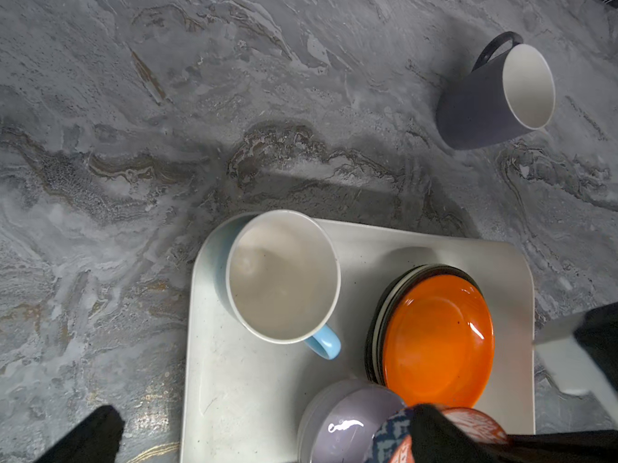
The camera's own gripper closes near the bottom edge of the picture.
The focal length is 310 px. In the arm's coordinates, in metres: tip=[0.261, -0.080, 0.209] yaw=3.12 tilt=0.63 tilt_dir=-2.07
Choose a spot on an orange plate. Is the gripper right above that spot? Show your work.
Orange plate: at (439, 328)
Where the gripper would land: (193, 327)
Gap right in the picture ≈ 0.262 m
Gap up in the picture ≈ -0.009 m
Picture right, in the arm's axes = (cos(yaw), sin(yaw)) = (cos(3.12), sin(3.12)) = (-1.000, 0.022)
Picture up, in the arm's axes = (-sin(yaw), cos(yaw)) = (-0.022, -1.000)
Move = gap right × picture right + gap up × picture up = 0.262 × (-1.000, 0.022) + (-0.009) × (-0.022, -1.000) = (-0.262, 0.015) m
Target = tip + move = (0.261, -0.080) + (-0.262, 0.015) = (-0.001, -0.065) m
Length of the move = √((-0.262)² + 0.015²) = 0.262 m
Lined up (within 0.02 m)? 0.262 ≥ 0.02, so no
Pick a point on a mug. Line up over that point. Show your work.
Mug: at (497, 104)
Where the gripper would land: (193, 327)
Gap right in the picture ≈ 0.305 m
Gap up in the picture ≈ 0.215 m
Picture right, in the arm's axes = (cos(yaw), sin(yaw)) = (cos(3.12), sin(3.12)) = (-1.000, 0.022)
Picture up, in the arm's axes = (-sin(yaw), cos(yaw)) = (-0.022, -1.000)
Move = gap right × picture right + gap up × picture up = 0.305 × (-1.000, 0.022) + 0.215 × (-0.022, -1.000) = (-0.310, -0.208) m
Target = tip + move = (0.261, -0.080) + (-0.310, -0.208) = (-0.049, -0.288) m
Length of the move = √((-0.310)² + (-0.208)²) = 0.373 m
Lined up already (within 0.02 m)? 0.373 ≥ 0.02, so no
